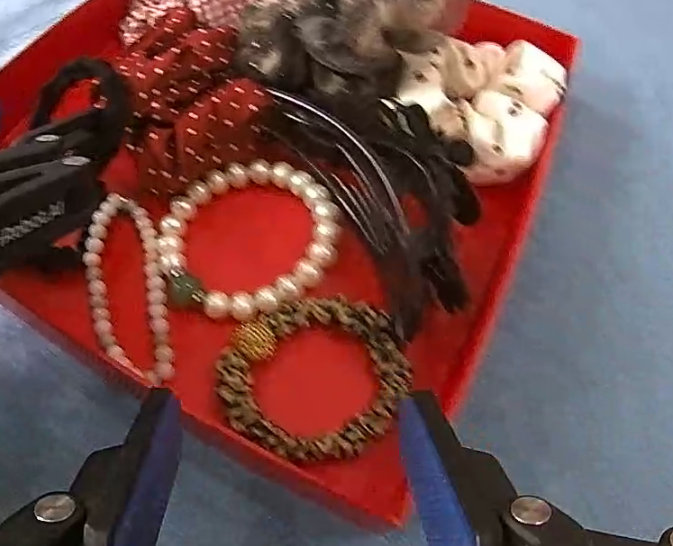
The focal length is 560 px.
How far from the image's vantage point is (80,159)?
0.139 metres

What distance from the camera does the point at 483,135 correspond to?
20.4 cm

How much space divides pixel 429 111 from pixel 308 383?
108 mm

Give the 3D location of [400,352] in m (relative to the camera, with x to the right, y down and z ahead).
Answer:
(0.021, 0.026, 0.176)

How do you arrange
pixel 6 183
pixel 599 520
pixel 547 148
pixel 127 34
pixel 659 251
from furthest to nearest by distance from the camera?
pixel 127 34 > pixel 659 251 > pixel 547 148 > pixel 599 520 > pixel 6 183

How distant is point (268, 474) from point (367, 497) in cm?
3.1

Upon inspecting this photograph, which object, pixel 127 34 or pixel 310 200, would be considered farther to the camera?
pixel 127 34

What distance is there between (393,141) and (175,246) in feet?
0.287

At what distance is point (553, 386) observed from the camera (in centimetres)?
18.2

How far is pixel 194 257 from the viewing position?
19.8 centimetres

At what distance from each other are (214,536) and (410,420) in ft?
0.262

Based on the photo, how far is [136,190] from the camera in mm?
211

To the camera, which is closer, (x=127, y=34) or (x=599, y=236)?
(x=599, y=236)

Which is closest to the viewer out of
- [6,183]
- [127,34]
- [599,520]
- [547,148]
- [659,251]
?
[6,183]

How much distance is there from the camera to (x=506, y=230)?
210 millimetres

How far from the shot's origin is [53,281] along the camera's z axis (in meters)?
0.190

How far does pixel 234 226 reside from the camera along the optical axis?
0.206m

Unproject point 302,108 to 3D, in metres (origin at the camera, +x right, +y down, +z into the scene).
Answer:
(-0.012, -0.061, 0.198)

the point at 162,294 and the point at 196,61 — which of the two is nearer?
the point at 162,294

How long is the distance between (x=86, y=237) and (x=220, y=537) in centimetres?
12.0

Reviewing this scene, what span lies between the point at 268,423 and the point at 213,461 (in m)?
0.023

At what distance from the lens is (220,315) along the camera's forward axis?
0.183 m

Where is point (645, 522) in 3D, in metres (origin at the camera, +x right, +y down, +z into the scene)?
(0.108, 0.085, 0.154)
